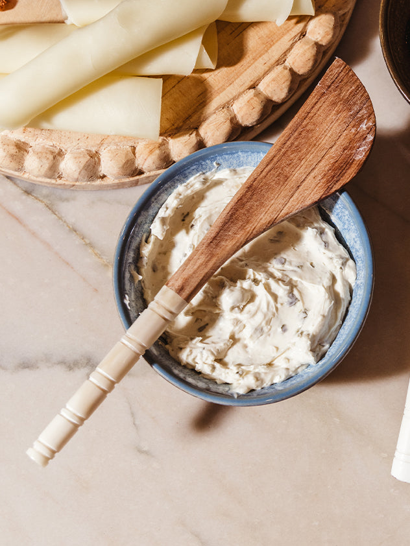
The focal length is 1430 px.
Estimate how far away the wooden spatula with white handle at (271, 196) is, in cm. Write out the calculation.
Opposite edges: (353, 70), (41, 464)
True size ≈ 17.0 cm
Size in the image = √((353 − 41)² + (464 − 70)²) = 503 px
Distance from the camera = focal length × true size / size in the image = 1430 × 17.0 / 503 = 48.3 cm
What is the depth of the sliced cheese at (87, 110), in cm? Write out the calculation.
Opposite edges: (29, 121), (159, 134)
True size ≈ 4.6 cm
Size in the image = √((159 − 29)² + (134 − 121)²) = 131 px
Distance from the camera = focal length × true size / size in the image = 1430 × 4.6 / 131 = 50.2 cm
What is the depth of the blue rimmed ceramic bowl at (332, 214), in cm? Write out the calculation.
Opposite edges: (242, 142), (242, 405)
True size ≈ 9.0 cm
Size in the image = 405 − 142 = 263 px
Distance from the camera = focal length × true size / size in the image = 1430 × 9.0 / 263 = 48.9 cm
